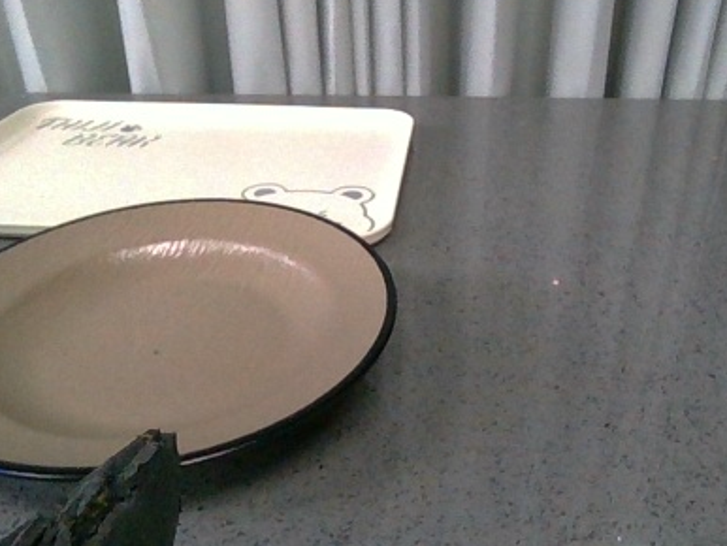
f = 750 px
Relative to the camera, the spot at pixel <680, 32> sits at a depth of 0.753 meters.
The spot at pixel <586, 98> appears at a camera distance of 0.784 meters.
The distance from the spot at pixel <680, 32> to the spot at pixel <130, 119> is 0.557 meters.
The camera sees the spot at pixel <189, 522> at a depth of 0.298 meters.
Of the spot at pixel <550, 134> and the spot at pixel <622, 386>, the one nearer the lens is the spot at pixel <622, 386>.
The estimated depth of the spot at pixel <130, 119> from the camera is 0.730 meters.
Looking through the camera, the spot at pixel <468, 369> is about 0.380 meters away.
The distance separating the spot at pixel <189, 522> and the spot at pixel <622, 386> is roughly 0.212 meters.
